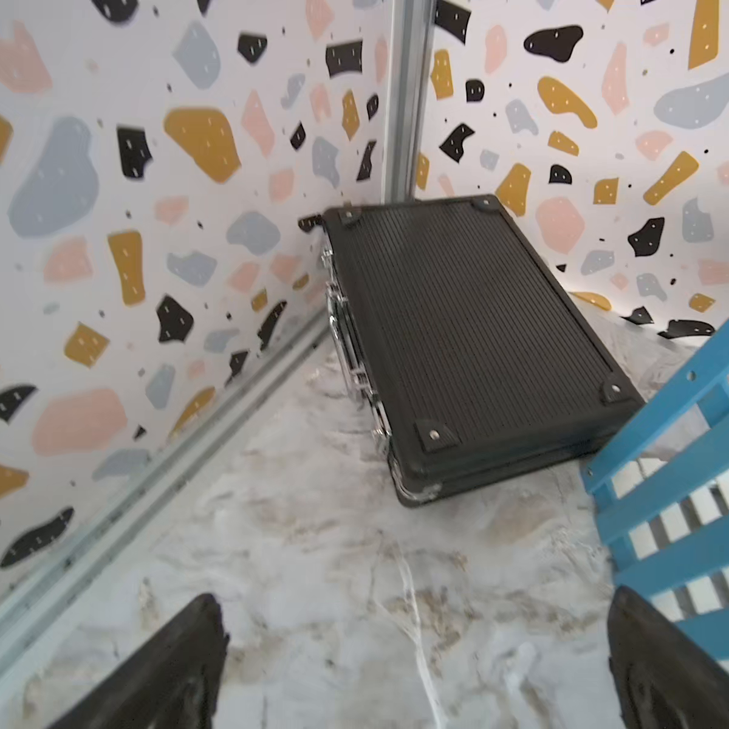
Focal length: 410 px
Input: Is the black case at x=470, y=353 within a radius of 40 cm around the gripper fingertips?
Output: Yes
